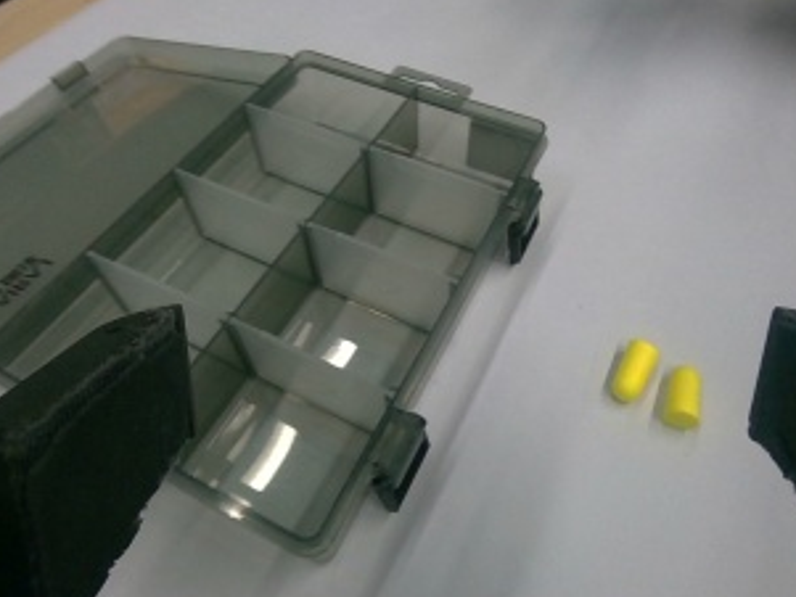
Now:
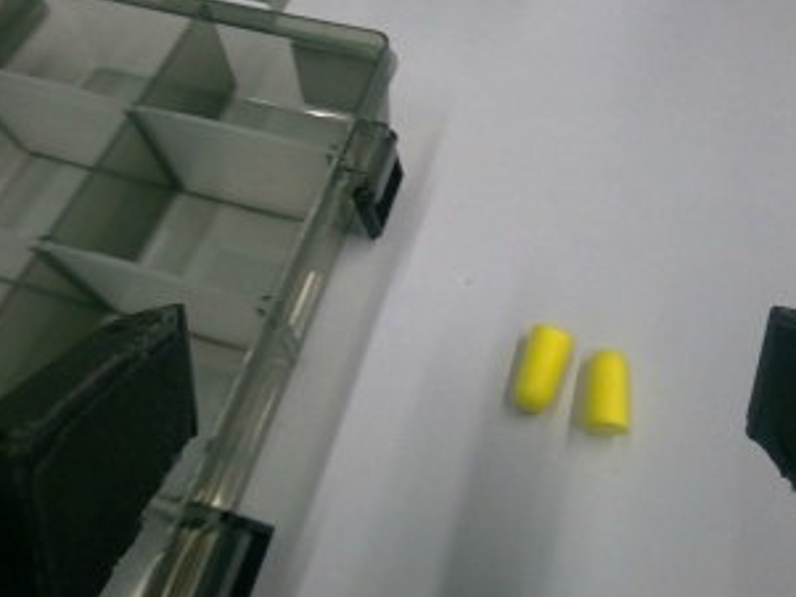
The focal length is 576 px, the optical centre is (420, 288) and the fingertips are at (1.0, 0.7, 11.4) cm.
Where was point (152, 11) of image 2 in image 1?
[376, 89]
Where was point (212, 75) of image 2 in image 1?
[405, 137]
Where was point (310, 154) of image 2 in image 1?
[487, 193]
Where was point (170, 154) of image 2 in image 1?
[377, 184]
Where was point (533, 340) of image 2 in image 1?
[629, 349]
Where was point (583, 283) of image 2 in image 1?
[668, 318]
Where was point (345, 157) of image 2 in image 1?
[509, 199]
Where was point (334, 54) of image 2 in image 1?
[501, 132]
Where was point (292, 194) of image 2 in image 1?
[459, 223]
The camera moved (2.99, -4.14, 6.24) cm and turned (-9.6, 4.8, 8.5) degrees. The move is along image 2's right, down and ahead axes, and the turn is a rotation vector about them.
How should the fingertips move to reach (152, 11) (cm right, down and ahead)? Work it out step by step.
Same point in image 1: (376, 89)
Lens distortion: small
Corrected for the turn = (376, 89) rotated by (9.6, -4.8, -8.5) degrees = (283, -16)
Shift in x = 283 − 152 = 131 px
Pixels from centre = 283 − 420 = -137 px
Depth = (focal length × move right − pixels from centre × move ahead) ÷ shift = (576 × 2.99 − (-137) × 6.24) ÷ 131 = (1722.24 − (-854.88)) ÷ 131 = 2577.12 ÷ 131 = 19.7 cm
Right of the camera ≈ -9.3 cm
Down from the camera ≈ -9.6 cm
Offset = (right, down, depth) − fingertips = (-9.3, -9.6, 19.7) − (1.0, 0.7, 11.4) = (-10.3, -10.3, 8.3) cm
Is that point where the fingertips would close? no
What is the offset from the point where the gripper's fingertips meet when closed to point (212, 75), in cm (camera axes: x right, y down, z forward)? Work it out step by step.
Same point in image 1: (405, 137)
Lens distortion: small
Corrected for the turn = (405, 137) rotated by (9.6, -4.8, -8.5) degrees = (323, 35)
Shift in x = 323 − 212 = 111 px
Pixels from centre = 323 − 420 = -97 px
Depth = (focal length × move right − pixels from centre × move ahead) ÷ shift = (576 × 2.99 − (-97) × 6.24) ÷ 111 = (1722.24 − (-605.28)) ÷ 111 = 2327.52 ÷ 111 = 21.0 cm
Right of the camera = (x − centre x) × depth ÷ focal length = (212 − 420) × 21.0 ÷ 576 = -7.6 cm
Down from the camera = (y − centre y) × depth ÷ focal length = (75 − 288) × 21.0 ÷ 576 = -7.8 cm
Offset = (right, down, depth) − fingertips = (-7.6, -7.8, 21.0) − (1.0, 0.7, 11.4) = (-8.6, -8.5, 9.6) cm
Is that point where the fingertips would close? no
